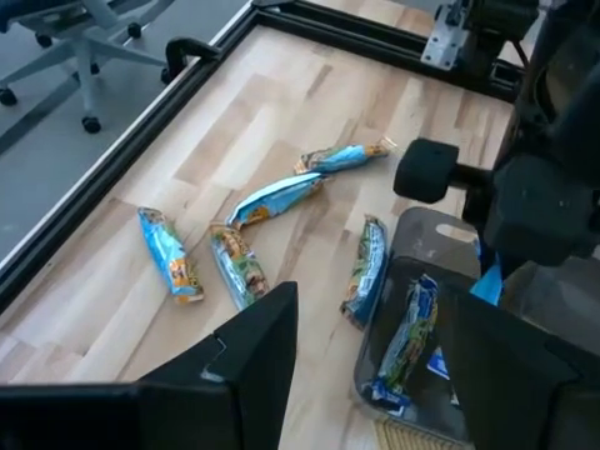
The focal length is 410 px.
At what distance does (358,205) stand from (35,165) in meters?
1.533

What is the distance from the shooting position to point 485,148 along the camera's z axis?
0.550m

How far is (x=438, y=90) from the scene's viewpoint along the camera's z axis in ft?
2.006

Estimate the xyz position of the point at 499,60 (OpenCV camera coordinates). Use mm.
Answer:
(313, -258, 612)

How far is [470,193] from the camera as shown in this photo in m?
0.287

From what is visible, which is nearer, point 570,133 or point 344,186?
point 570,133

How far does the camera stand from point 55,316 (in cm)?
41.0

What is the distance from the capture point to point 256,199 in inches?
17.86

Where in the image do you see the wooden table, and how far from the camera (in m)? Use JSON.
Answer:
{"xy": [178, 163], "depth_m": 0.519}

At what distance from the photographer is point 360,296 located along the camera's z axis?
0.401m

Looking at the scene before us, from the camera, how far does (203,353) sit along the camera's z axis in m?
0.069

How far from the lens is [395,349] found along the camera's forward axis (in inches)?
14.74

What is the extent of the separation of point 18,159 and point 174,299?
1533 millimetres

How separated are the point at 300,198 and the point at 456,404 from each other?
0.891 ft

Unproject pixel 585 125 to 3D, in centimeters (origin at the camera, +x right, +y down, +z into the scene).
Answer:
(11.8, -4.1, 15.8)

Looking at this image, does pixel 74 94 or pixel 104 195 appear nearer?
pixel 104 195

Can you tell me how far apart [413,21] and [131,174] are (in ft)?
1.776

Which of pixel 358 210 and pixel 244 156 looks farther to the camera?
pixel 244 156
